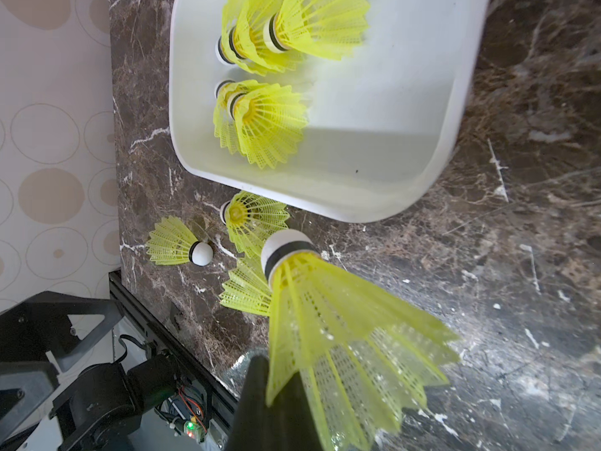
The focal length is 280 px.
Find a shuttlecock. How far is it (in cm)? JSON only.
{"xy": [174, 247], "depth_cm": 35.6}
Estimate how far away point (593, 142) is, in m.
0.14
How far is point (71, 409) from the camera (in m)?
0.36
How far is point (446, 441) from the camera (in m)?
0.20
